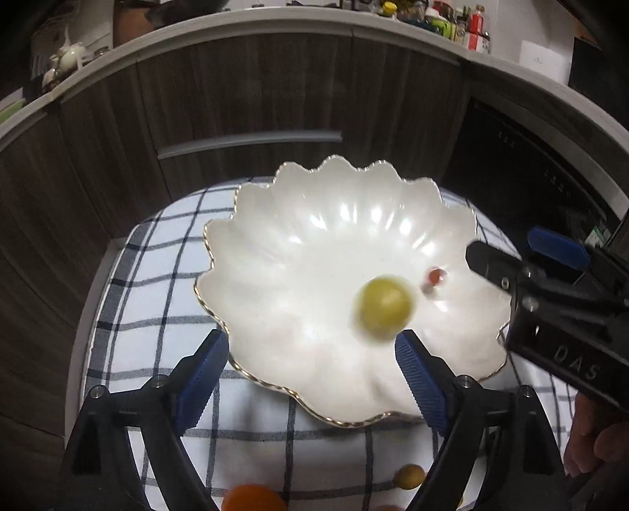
depth reading for the yellow-green fruit seen at (x=384, y=307): 18.4 cm
farther of the checked cloth seen at (x=157, y=275) and pixel (x=192, y=210): pixel (x=192, y=210)
distance camera to pixel (x=154, y=362): 17.6 cm
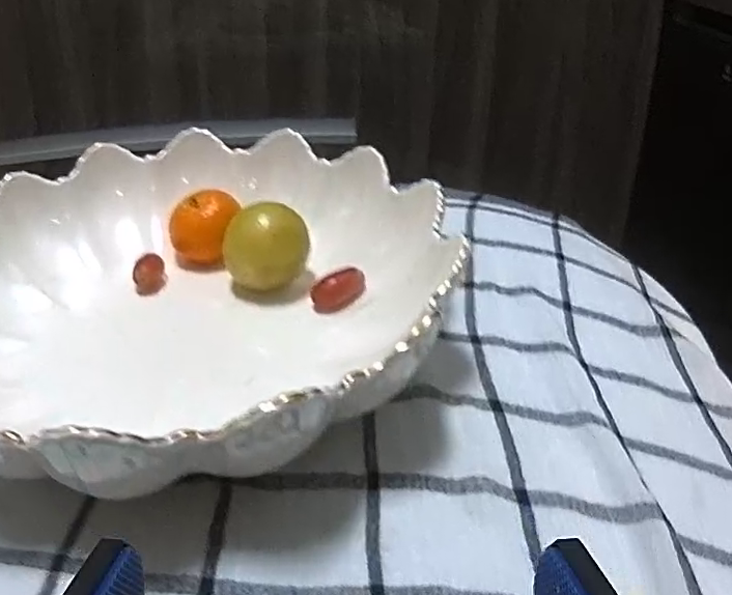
depth reading for pixel (x=666, y=39): 73.1 cm
farther of the white scalloped bowl seen at (x=20, y=320) and pixel (x=444, y=578): the white scalloped bowl seen at (x=20, y=320)
distance camera to pixel (x=181, y=512): 23.1 cm
